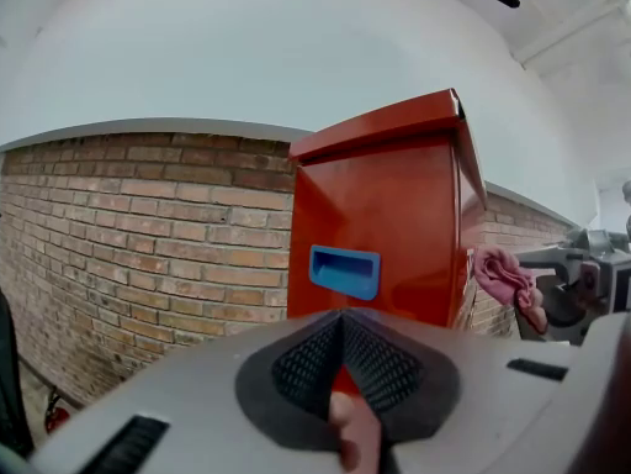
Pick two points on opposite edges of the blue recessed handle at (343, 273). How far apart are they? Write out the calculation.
Physical size ≈ 3.8 cm
Endpoints: (341, 292), (346, 249)
Size in the image = √((346 − 341)² + (292 − 249)²) = 43 px
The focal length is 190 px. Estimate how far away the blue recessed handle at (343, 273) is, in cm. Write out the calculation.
Distance = focal length × physical size / size in the image = 190 × 3.8 / 43 = 16.8 cm
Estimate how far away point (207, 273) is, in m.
0.478
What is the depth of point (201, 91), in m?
0.369
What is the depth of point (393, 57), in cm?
53.4
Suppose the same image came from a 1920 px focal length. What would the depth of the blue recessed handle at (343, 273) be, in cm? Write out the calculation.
Distance = focal length × physical size / size in the image = 1920 × 3.8 / 43 = 169.7 cm
